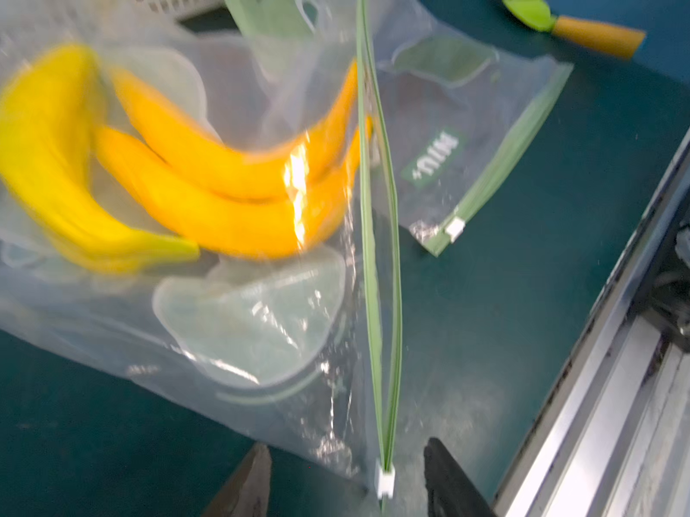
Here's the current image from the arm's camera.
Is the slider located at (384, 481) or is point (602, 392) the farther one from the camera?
point (602, 392)

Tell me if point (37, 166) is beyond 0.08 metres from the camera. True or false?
True

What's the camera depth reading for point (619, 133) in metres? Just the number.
0.309

